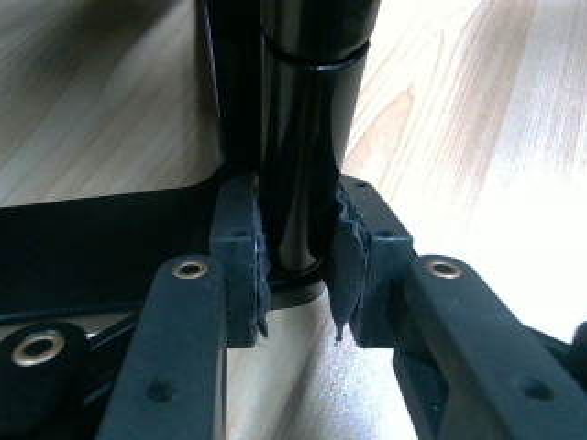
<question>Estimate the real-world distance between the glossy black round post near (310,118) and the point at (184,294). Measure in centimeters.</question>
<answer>3.7 centimetres.</answer>
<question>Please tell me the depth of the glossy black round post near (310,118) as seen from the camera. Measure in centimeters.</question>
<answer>6.9 centimetres.</answer>
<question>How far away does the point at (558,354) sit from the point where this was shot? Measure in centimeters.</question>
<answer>6.6 centimetres.</answer>
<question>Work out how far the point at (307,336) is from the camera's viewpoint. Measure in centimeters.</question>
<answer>11.5 centimetres.</answer>
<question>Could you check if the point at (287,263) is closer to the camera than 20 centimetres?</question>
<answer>Yes.</answer>
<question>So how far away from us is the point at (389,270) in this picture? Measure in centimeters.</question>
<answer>8.1 centimetres.</answer>
